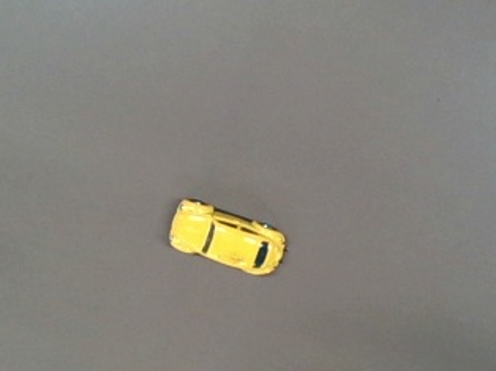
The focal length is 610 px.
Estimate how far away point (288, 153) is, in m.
0.56
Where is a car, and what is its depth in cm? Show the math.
Position in the image: (210, 232)
Opposite edges: (172, 220), (283, 257)
Apparent size = sqrt((283 - 172)**2 + (257 - 220)**2) = 117 px
Real size ~ 10.7 cm
Distance from the camera = focal length * real size / apparent size = 610 * 10.7 / 117 = 55.8 cm
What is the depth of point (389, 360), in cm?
59.5
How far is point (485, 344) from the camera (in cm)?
58.7
